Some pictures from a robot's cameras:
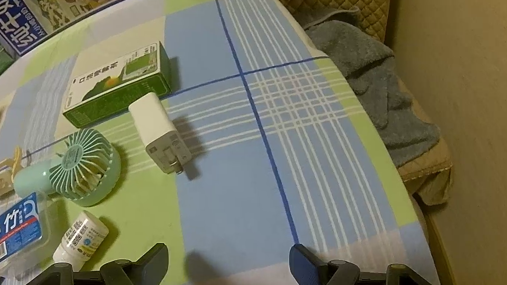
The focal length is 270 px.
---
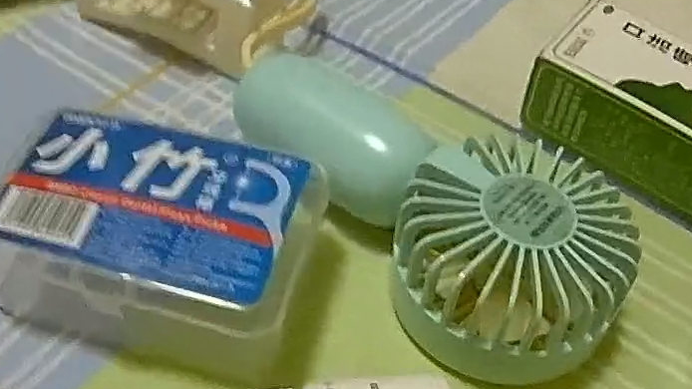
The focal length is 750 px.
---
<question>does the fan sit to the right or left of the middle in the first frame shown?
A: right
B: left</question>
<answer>B</answer>
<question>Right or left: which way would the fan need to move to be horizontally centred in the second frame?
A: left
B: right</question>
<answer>A</answer>
